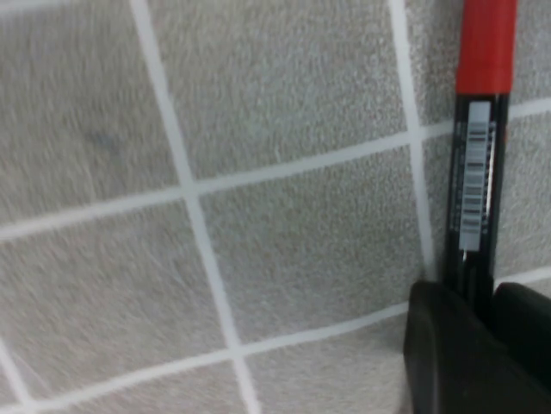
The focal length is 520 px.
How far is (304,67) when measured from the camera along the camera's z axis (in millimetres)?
99

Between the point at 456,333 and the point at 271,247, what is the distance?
0.132 ft

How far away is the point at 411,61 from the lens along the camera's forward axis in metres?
0.101

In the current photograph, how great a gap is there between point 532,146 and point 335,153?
0.041m

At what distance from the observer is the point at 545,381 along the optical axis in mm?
92

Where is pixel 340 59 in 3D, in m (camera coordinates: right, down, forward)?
(0.013, -0.030, 0.100)

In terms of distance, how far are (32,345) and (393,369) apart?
0.260ft

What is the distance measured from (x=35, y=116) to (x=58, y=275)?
0.104ft

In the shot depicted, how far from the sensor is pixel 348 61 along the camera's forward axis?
0.328 ft

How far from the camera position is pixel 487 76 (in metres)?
0.097

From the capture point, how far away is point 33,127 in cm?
9.7

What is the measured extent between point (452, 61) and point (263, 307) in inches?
2.48

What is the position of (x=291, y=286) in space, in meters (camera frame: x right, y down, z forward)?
(0.005, 0.016, 0.112)

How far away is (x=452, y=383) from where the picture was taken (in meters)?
0.067

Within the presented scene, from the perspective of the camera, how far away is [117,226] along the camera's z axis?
10.5cm

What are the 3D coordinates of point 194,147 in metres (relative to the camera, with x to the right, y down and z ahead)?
(-0.015, -0.013, 0.102)

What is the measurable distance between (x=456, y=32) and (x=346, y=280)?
0.054 meters

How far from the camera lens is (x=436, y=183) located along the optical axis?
0.109 meters
